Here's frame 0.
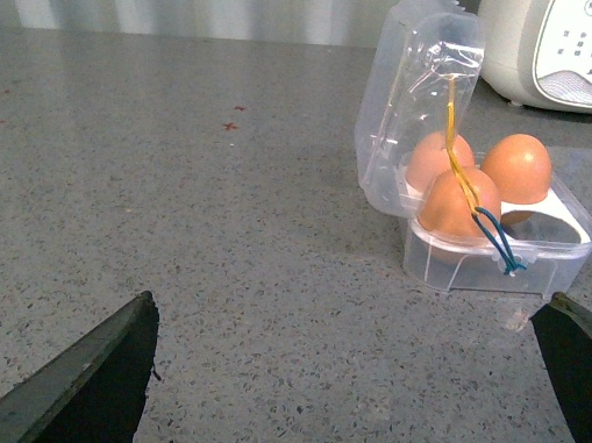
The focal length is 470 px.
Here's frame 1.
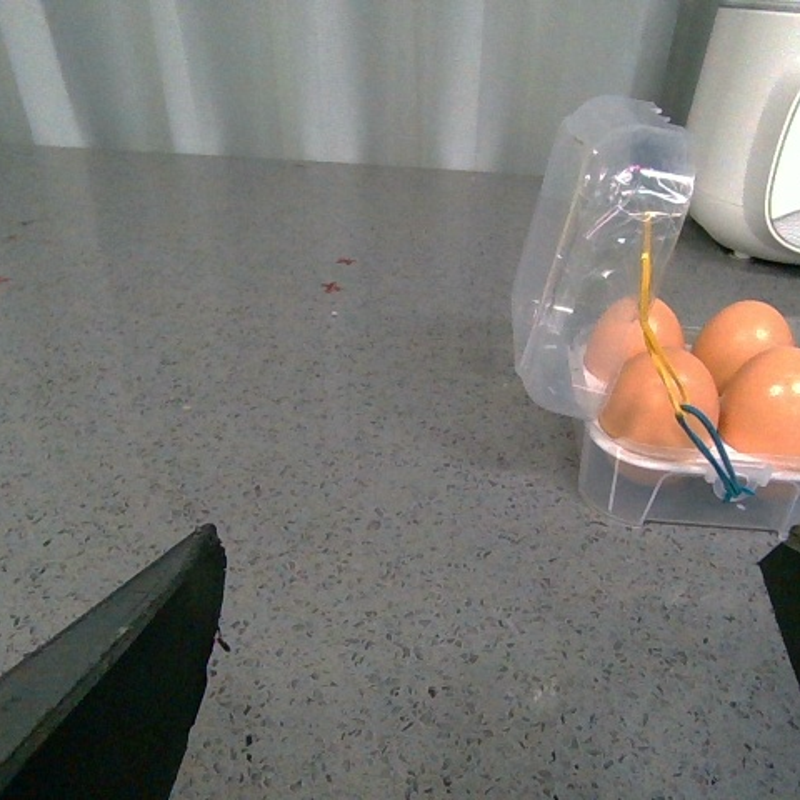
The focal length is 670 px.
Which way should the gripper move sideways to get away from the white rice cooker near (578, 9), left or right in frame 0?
Left.
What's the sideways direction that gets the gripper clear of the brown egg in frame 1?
Left.
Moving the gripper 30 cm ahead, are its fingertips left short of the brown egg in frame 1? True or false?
False.
